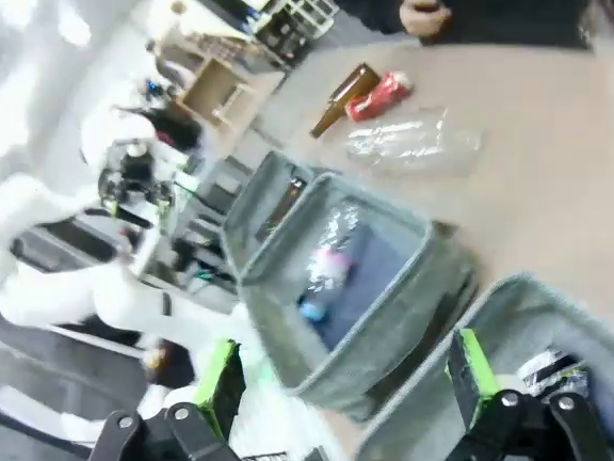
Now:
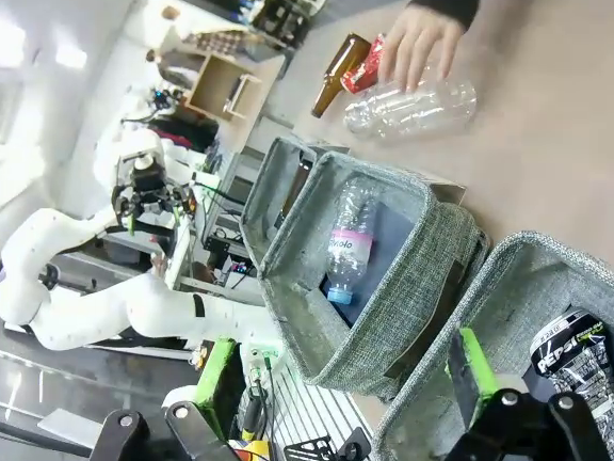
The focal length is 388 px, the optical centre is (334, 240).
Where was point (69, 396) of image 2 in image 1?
[14, 374]
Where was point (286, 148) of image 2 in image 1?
[278, 163]
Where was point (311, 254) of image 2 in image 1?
[293, 269]
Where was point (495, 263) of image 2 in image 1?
[489, 297]
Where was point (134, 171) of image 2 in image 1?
[126, 157]
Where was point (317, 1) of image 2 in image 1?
[322, 25]
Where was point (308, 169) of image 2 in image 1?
[300, 186]
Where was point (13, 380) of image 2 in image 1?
out of view
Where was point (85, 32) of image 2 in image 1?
[93, 11]
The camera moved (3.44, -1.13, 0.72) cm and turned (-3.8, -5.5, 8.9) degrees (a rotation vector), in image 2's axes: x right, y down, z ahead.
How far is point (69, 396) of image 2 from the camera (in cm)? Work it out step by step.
Match in image 1: (14, 374)
Lens distortion: too large to triangulate
Estimated depth ~ 254.4 cm
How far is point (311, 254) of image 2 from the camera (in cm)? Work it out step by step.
Match in image 1: (293, 269)
Lens distortion: small
Without the rotation = (293, 269) rotated by (3.8, 5.5, -8.9) degrees = (333, 246)
Parallax in x = 333 - 311 = 22 px
Pixels from centre = 333 - 334 = -1 px
Depth = (focal length * move right - pixels from centre * move ahead) / parallax = (388 * 3.44 - (-1) * 0.72) / 22 = (1334.72 - (-0.72)) / 22 = 1335.44 / 22 = 60.7 cm
